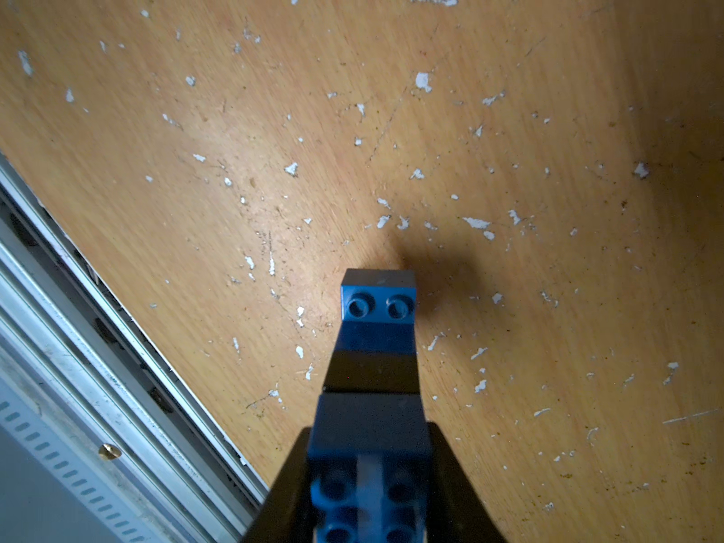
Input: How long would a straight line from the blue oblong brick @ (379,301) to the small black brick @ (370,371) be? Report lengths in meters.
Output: About 0.031 m
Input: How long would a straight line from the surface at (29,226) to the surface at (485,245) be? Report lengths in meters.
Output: About 0.310 m
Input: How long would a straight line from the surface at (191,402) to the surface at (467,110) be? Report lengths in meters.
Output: About 0.289 m
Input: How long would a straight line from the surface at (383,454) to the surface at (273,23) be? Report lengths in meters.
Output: About 0.173 m
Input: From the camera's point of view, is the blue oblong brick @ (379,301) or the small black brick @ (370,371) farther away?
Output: The blue oblong brick
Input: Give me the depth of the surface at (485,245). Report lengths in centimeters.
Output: About 17.1 cm
